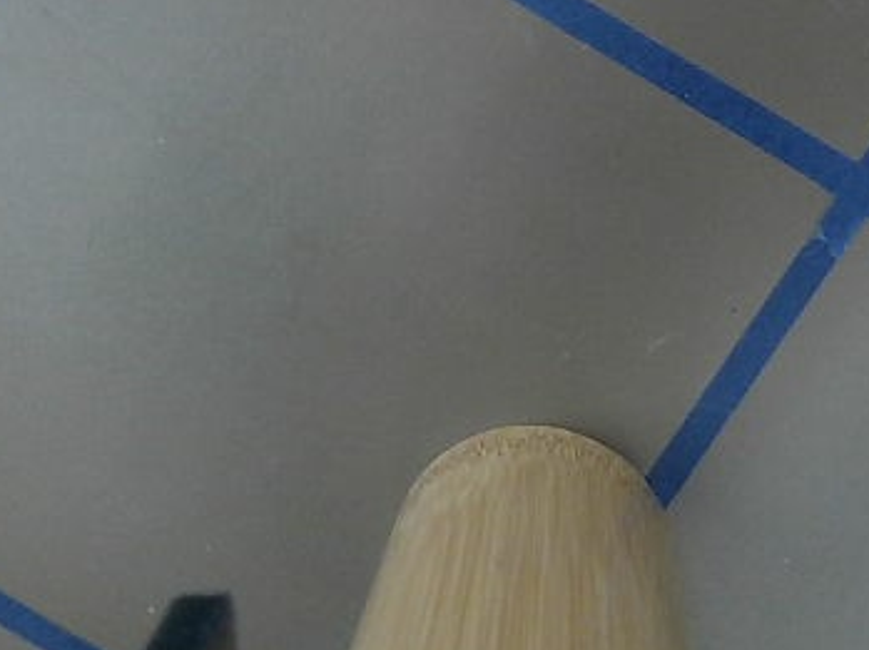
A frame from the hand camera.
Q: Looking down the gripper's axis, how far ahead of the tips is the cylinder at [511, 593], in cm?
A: Depth-wise, along the approach, the cylinder at [511, 593] lies in front of the fingers by 7.4cm.
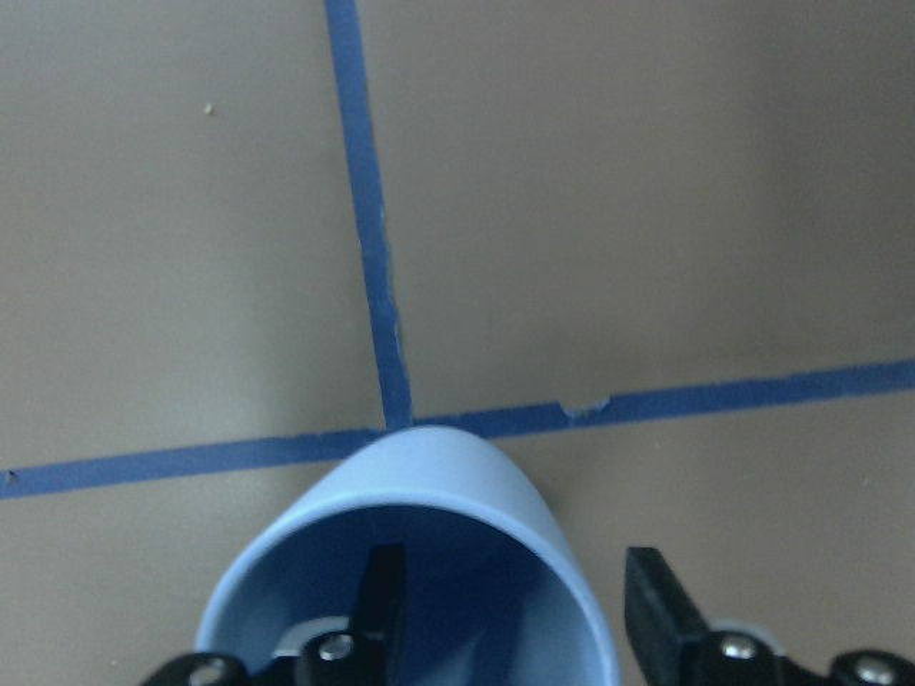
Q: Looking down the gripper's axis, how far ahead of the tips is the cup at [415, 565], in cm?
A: Depth-wise, along the approach, the cup at [415, 565] lies in front of the fingers by 6.3cm.
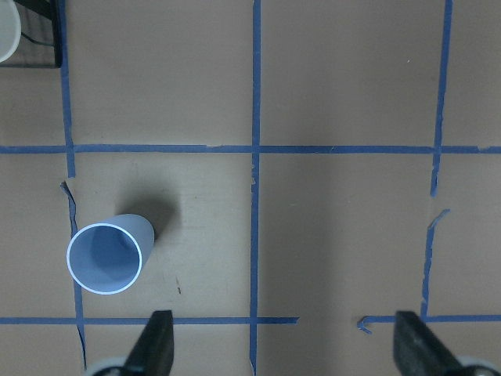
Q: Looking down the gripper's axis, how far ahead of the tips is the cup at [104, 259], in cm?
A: Depth-wise, along the approach, the cup at [104, 259] lies in front of the fingers by 27.6cm.
